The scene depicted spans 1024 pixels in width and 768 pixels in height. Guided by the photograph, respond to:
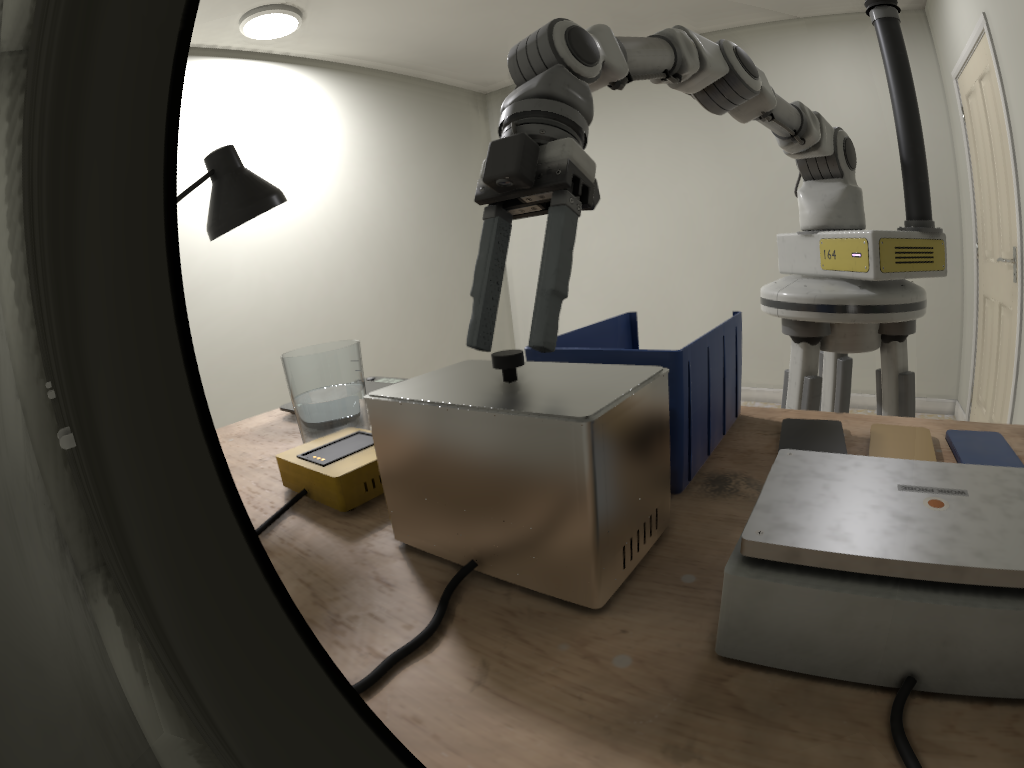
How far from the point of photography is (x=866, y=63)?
222.1 centimetres

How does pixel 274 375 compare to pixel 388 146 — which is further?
pixel 388 146

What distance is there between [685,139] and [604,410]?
3505mm

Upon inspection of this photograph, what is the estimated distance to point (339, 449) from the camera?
507mm

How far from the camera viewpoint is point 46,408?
66.35 inches

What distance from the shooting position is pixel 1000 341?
160.6 cm

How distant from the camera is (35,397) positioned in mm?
1638

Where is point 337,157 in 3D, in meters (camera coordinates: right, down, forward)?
(-1.100, -1.428, 2.909)

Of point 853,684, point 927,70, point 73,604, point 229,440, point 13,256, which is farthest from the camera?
point 927,70

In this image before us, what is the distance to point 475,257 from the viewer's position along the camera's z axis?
4.005 metres

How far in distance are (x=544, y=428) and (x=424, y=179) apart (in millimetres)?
3636

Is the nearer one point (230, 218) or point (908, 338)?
point (230, 218)

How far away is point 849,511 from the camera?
0.214 metres

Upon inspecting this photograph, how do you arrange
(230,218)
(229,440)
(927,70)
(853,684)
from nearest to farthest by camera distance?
(853,684) < (230,218) < (229,440) < (927,70)

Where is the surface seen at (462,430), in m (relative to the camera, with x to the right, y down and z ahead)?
(-0.030, 0.028, 0.306)

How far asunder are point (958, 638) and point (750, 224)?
3399 mm

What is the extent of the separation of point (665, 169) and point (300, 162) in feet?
7.893

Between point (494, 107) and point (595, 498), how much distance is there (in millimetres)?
4404

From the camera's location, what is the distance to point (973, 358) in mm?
2039

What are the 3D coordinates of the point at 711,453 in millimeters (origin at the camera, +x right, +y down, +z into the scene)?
(198, 69, 481)

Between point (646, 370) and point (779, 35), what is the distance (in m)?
3.527

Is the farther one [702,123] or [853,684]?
[702,123]

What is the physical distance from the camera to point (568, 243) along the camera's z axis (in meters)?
0.335
